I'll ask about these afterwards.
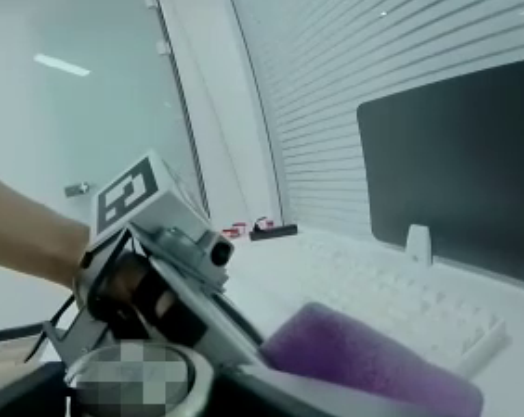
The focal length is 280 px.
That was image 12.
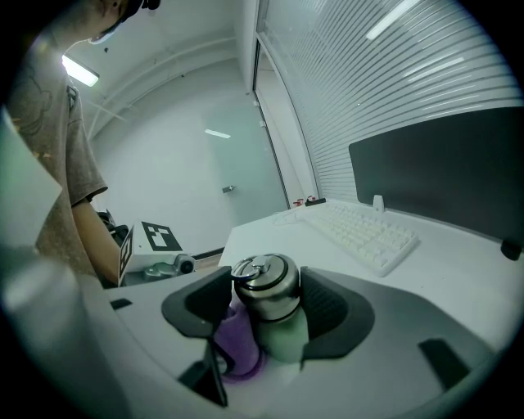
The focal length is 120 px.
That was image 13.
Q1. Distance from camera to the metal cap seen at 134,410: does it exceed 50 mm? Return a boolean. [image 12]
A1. True

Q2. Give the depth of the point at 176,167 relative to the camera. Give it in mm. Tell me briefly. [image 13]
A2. I'd estimate 1663 mm.

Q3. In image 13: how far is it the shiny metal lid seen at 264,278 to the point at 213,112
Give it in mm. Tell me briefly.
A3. About 2225 mm apart.

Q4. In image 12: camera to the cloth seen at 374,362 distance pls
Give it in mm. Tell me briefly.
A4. About 103 mm.

